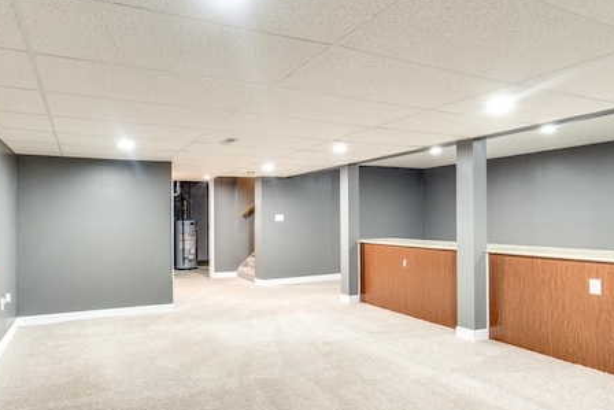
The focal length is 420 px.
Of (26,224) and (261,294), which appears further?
(261,294)

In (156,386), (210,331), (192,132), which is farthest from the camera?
(210,331)

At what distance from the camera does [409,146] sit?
5.00 metres

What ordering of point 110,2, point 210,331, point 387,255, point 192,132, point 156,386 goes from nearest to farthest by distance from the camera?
point 110,2
point 156,386
point 192,132
point 210,331
point 387,255

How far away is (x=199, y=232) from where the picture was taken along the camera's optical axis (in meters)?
11.8

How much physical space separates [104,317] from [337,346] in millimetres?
3137

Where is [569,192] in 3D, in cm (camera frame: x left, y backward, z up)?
(-343, -587, 15)

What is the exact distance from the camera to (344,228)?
6.55m

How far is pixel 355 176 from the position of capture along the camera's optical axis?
21.5 ft

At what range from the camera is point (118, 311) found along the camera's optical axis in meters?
5.35

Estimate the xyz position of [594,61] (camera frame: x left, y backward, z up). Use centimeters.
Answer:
(-150, -238, 75)

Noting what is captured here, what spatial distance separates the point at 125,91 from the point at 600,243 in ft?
18.8

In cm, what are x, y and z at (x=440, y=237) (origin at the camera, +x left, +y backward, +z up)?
(-245, -802, -63)

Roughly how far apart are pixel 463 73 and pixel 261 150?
113 inches

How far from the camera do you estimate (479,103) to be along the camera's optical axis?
3.17m

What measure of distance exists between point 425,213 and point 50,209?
255 inches

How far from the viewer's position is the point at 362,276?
6501mm

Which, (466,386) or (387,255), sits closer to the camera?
(466,386)

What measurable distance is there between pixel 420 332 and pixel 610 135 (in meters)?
3.04

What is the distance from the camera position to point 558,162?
19.7 feet

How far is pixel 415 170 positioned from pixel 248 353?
5584mm

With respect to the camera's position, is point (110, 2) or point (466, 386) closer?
point (110, 2)

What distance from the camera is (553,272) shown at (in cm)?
408
